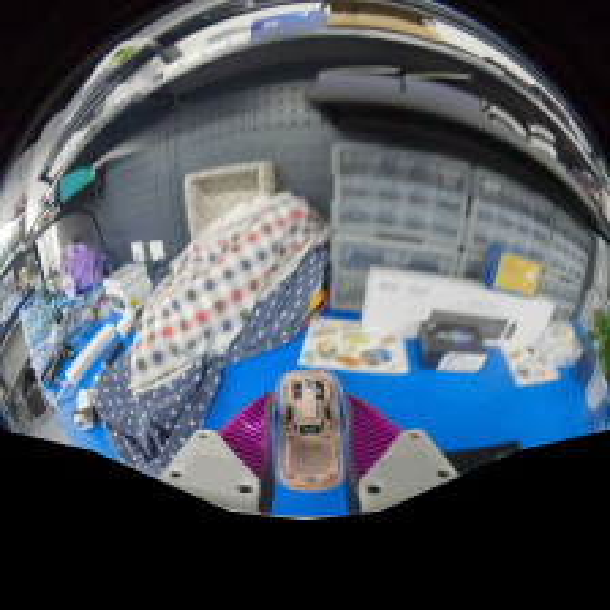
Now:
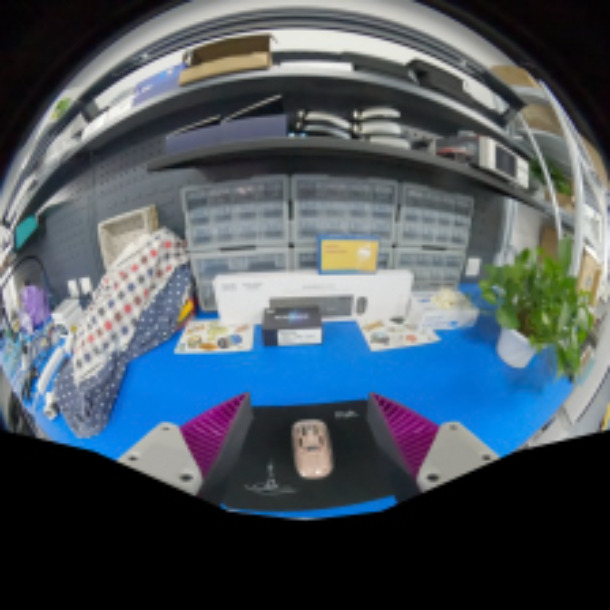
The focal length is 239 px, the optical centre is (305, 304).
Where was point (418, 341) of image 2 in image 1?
[546, 377]
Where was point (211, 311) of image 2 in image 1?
[343, 310]
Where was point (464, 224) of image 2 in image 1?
[583, 261]
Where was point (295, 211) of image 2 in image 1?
[474, 209]
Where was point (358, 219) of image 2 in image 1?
[522, 235]
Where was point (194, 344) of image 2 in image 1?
[327, 355]
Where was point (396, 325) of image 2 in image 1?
[530, 356]
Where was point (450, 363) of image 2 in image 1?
[565, 403]
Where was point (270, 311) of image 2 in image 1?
[431, 326]
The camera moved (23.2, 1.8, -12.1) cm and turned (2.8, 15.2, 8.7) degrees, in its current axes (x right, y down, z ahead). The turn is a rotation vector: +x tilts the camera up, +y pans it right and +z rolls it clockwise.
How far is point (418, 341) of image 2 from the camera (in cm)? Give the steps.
In image 1: (546, 377)
Lens distortion: too large to triangulate
Depth by eye ≈ 57.5 cm
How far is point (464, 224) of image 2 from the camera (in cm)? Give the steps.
In image 1: (583, 261)
Lens distortion: too large to triangulate
Depth by eye ≈ 60.4 cm
